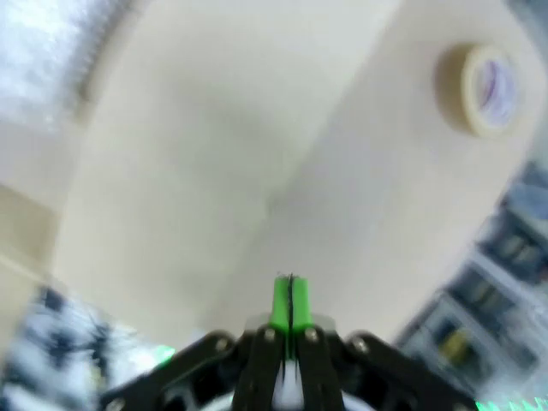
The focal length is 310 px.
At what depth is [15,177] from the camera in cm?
24.3

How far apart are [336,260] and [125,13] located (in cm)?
34.3

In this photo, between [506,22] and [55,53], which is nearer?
[55,53]

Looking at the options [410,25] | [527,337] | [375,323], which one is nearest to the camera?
[410,25]

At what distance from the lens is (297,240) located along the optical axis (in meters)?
0.336

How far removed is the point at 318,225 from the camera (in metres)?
0.334

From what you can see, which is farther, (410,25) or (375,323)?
(375,323)

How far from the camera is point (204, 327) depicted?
36.0cm

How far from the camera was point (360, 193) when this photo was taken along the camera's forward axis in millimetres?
328

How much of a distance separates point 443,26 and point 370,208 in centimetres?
23.2

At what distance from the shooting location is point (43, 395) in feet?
1.752

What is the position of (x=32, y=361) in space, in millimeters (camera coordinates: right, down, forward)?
(-571, 348, 504)

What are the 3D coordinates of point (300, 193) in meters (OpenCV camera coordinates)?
(0.025, -0.020, 0.315)

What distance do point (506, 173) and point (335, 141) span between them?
0.285 m

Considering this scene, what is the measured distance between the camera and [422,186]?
0.341 meters

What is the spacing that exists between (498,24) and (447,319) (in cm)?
187.1

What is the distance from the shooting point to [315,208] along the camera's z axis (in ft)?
1.067
